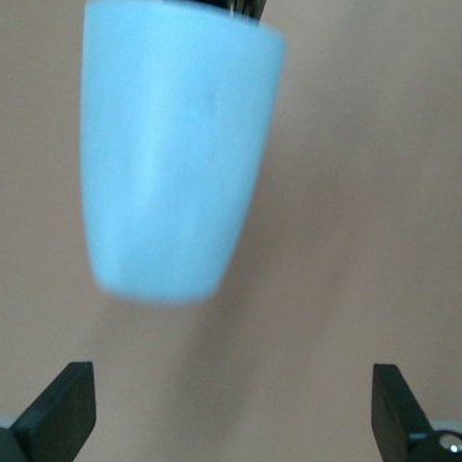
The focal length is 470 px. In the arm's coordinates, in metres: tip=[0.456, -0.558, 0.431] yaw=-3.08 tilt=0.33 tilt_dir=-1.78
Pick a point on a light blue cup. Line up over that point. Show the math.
Light blue cup: at (181, 74)
Spot straight below the gripper: (225, 345)
Offset right in the image ≈ -0.015 m
Offset up in the image ≈ 0.096 m
Image right, in the arm's axes = (cos(yaw), sin(yaw)) = (cos(-3.08), sin(-3.08)) = (-0.998, -0.062)
Image up, in the arm's axes = (-sin(yaw), cos(yaw)) = (0.062, -0.998)
Move = offset right * image right + offset up * image up = -0.015 * (-0.998, -0.062) + 0.096 * (0.062, -0.998) = (0.021, -0.095) m
Target = tip + move = (0.456, -0.558) + (0.021, -0.095) = (0.477, -0.653) m
Length of the move = sqrt(0.021^2 + (-0.095)^2) = 0.097 m
Lined up before the move (within 0.02 m)? 0.097 >= 0.02, so no
